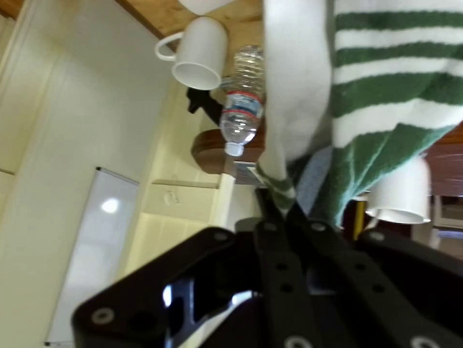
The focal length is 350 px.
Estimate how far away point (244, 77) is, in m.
0.605
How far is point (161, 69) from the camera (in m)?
2.136
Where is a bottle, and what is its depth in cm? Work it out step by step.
Position in the image: (242, 111)
Edges: (232, 156), (257, 46)
Size in the image = √((257 - 232)² + (156 - 46)²) = 113 px
True size ≈ 19.9 cm
Distance from the camera = focal length × true size / size in the image = 350 × 19.9 / 113 = 61.6 cm
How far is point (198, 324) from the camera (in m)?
0.111
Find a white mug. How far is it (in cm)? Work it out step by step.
Position in the image: (199, 59)
Edges: (184, 31), (217, 86)
Size in the image = √((217 - 184)² + (86 - 31)²) = 64 px
True size ≈ 10.2 cm
Distance from the camera = focal length × true size / size in the image = 350 × 10.2 / 64 = 55.8 cm
